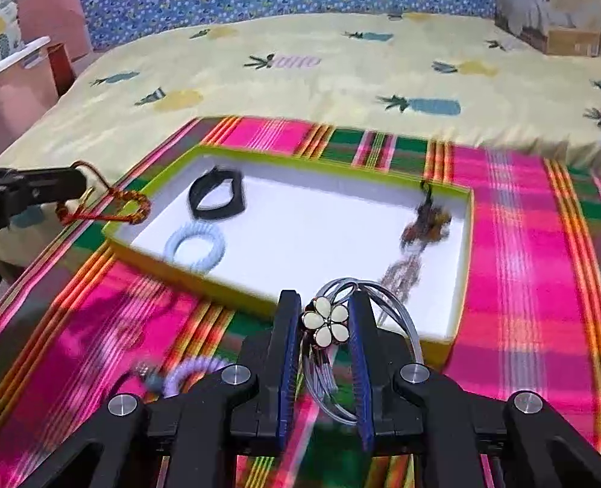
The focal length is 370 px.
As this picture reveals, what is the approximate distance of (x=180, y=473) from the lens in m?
0.05

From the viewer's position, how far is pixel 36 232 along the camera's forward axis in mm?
574

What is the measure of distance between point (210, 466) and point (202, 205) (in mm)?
312

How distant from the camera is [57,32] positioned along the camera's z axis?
110.1 centimetres

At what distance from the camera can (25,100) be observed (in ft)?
2.69

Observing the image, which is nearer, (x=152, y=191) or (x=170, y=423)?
(x=170, y=423)

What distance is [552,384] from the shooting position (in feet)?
0.61

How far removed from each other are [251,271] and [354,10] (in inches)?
52.54

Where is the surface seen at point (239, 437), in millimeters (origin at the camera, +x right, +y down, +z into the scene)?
(-12, 38, 65)

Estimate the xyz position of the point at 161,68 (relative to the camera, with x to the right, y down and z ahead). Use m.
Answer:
(-0.405, -0.490, 0.924)

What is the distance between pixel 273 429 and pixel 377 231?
0.829ft

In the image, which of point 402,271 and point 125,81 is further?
point 125,81

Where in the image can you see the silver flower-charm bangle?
[324, 318]

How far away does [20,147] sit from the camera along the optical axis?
2.122 ft

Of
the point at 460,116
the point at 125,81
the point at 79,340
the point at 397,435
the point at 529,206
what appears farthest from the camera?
the point at 125,81

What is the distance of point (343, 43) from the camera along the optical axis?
1.00 metres

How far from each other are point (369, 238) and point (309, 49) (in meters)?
0.86

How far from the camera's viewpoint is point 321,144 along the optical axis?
40.9 centimetres
